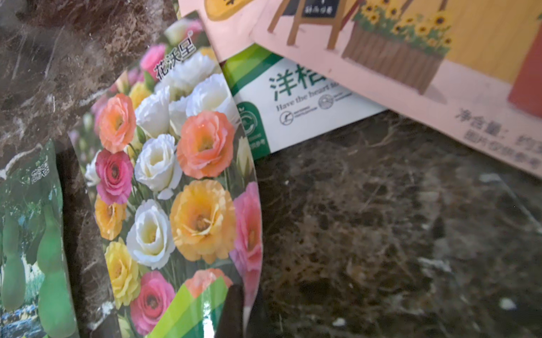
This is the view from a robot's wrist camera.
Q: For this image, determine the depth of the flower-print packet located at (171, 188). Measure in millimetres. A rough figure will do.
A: 114 mm.
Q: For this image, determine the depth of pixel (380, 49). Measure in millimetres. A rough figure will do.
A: 91 mm.
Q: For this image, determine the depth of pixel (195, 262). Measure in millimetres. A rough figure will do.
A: 109 mm.
